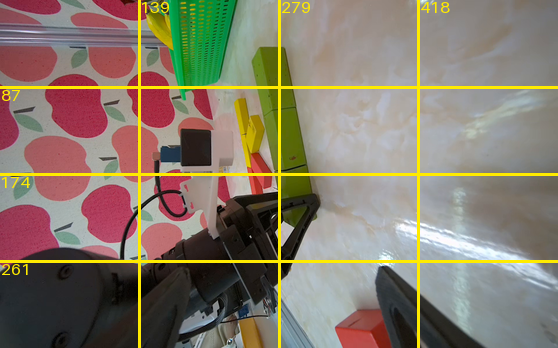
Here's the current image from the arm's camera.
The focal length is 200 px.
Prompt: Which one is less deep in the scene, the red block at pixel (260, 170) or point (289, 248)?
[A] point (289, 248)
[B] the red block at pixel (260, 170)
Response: [A]

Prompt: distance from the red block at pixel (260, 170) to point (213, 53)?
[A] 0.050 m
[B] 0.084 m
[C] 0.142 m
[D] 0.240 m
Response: [D]

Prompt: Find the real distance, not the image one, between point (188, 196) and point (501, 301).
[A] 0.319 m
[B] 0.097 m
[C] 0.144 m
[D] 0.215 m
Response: [D]

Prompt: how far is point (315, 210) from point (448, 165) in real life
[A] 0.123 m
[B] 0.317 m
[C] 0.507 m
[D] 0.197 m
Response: [A]

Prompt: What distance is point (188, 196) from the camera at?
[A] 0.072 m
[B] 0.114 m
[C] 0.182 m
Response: [C]

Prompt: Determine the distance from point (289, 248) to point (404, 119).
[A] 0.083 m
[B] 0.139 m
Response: [B]

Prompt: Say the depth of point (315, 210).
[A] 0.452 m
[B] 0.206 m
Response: [B]

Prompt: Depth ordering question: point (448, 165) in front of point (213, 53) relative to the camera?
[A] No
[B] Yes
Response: [B]

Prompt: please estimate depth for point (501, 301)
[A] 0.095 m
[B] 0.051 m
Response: [A]

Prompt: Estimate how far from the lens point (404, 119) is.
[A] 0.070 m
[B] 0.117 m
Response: [B]

